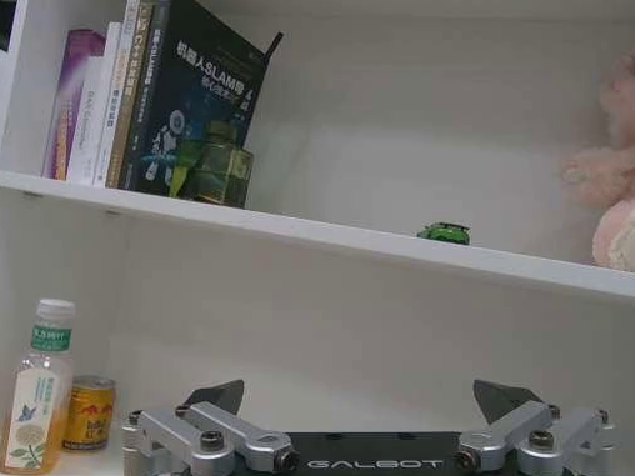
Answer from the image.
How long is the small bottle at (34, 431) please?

roughly 20.3 centimeters

